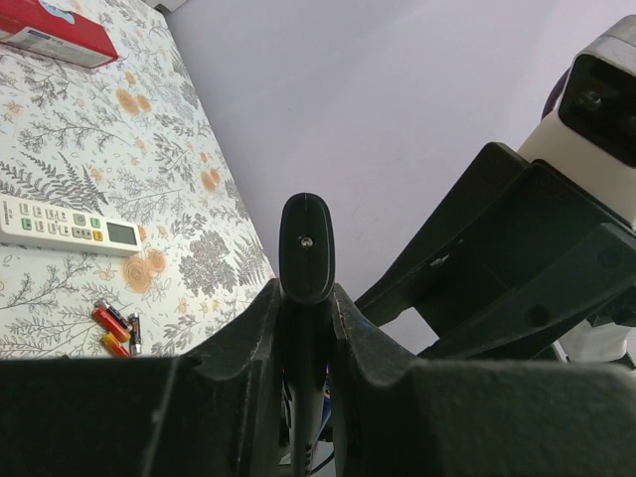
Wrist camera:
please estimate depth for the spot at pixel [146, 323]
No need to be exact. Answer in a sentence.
From the viewpoint of this photo, the spot at pixel [146, 323] is 42 cm away.
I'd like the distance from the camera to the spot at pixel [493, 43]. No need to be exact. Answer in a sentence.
Seen from the camera, the spot at pixel [493, 43] lies at a depth of 69 cm.
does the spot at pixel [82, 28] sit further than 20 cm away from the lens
yes
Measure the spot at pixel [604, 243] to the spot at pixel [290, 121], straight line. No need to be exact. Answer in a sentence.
The Euclidean distance from the spot at pixel [604, 243] to the spot at pixel [290, 121] measures 71 cm.
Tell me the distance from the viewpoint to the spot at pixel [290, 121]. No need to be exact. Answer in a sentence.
The distance from the camera to the spot at pixel [290, 121] is 80 cm.
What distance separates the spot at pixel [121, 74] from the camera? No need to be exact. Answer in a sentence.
The distance from the camera to the spot at pixel [121, 74] is 56 cm.
